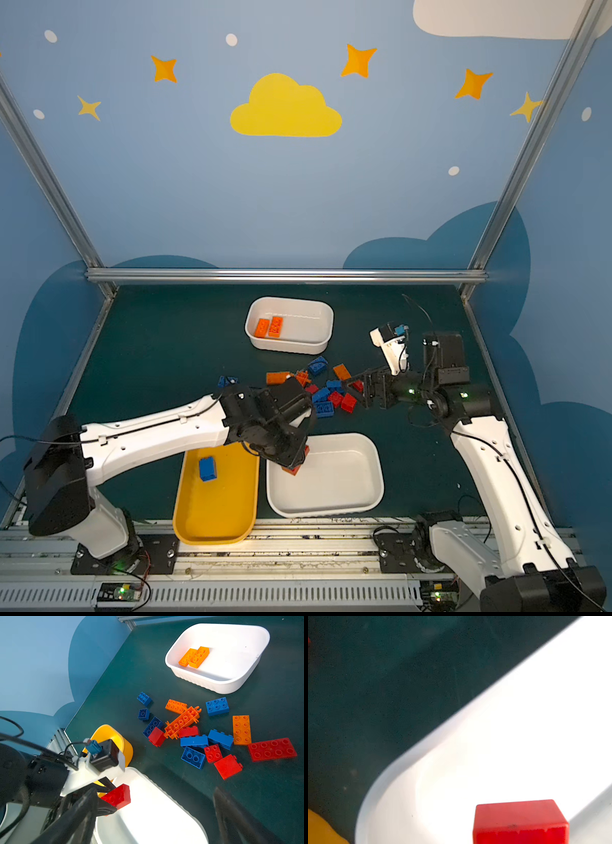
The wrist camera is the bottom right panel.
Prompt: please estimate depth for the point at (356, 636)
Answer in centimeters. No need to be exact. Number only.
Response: 17

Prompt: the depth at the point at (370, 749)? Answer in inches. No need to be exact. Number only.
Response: 7

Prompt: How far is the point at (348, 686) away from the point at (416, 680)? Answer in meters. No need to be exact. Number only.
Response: 0.04

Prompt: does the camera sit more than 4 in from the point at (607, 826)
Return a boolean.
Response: true

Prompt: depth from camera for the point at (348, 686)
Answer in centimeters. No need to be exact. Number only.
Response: 17

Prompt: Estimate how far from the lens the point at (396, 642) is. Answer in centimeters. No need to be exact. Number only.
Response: 17

